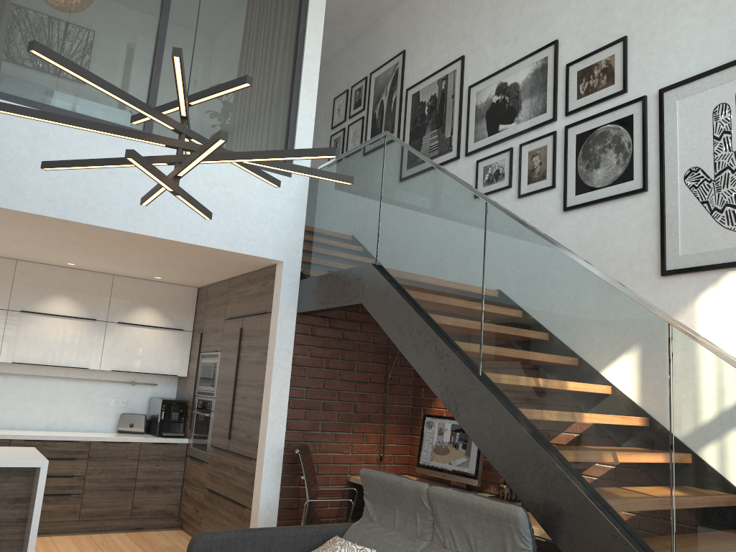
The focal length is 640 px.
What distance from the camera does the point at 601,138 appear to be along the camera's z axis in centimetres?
431

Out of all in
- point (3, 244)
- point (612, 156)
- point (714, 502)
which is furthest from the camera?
point (3, 244)

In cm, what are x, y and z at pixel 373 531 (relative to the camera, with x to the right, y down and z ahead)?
(3, 140, 348)

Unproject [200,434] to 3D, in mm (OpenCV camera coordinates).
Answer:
(-1852, 1749, 7033)

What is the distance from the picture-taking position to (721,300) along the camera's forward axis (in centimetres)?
347

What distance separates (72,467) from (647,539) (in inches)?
198

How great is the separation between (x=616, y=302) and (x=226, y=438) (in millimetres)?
3822

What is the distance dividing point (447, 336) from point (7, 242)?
3.76 m

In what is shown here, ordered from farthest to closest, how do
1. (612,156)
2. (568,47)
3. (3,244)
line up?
(3,244) → (568,47) → (612,156)

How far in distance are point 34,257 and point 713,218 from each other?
540cm

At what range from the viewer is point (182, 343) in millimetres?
6644

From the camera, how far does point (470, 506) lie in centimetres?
293

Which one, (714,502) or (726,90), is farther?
(726,90)

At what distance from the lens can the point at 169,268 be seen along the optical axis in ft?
19.0

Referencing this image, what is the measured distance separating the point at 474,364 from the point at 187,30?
344 cm

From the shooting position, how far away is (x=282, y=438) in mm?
4905

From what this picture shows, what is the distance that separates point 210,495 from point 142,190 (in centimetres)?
274

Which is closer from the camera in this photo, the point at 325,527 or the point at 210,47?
the point at 325,527

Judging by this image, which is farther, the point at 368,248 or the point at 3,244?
the point at 3,244

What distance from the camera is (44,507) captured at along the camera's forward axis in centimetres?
556

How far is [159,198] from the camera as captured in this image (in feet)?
15.1

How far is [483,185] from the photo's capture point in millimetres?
5254

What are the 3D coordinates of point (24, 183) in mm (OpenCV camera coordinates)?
(-2228, -598, 4129)
